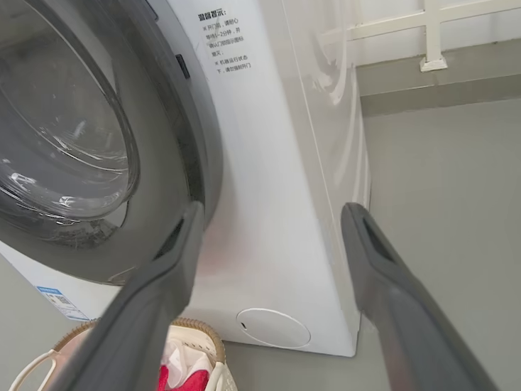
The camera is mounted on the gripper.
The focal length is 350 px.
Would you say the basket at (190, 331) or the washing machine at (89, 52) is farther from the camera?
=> The basket, I'd say.
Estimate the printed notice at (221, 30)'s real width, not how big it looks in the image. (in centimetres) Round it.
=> Looks like 3 centimetres.
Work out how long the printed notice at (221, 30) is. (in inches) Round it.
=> I'd guess 2 inches.
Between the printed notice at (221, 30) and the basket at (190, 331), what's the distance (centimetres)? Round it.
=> Approximately 41 centimetres.
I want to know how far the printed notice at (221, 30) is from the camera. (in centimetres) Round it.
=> Somewhere near 27 centimetres.
